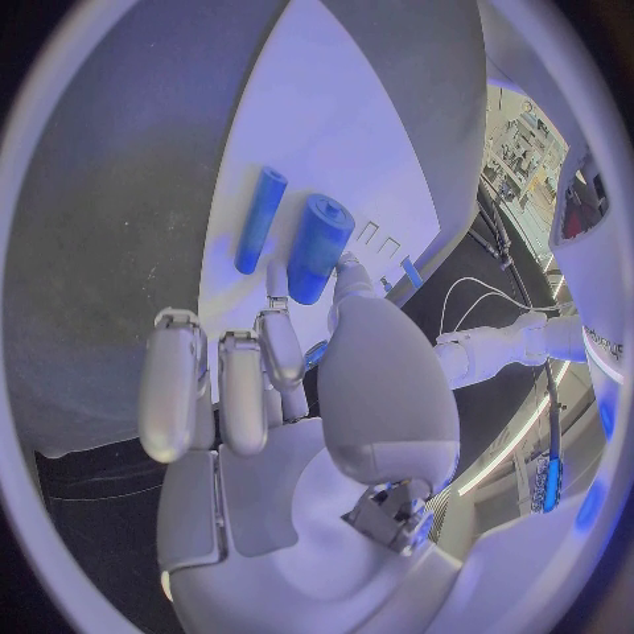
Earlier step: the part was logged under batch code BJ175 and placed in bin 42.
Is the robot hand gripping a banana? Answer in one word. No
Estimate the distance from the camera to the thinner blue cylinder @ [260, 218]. approx. 3.3 in
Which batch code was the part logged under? Batch code BJ175
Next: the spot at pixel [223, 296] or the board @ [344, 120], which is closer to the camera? the board @ [344, 120]
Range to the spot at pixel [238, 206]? approx. 3.4 in
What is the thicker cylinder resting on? The thicker cylinder is resting on a white surface.
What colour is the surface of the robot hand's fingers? The robot hand's fingers are grey.
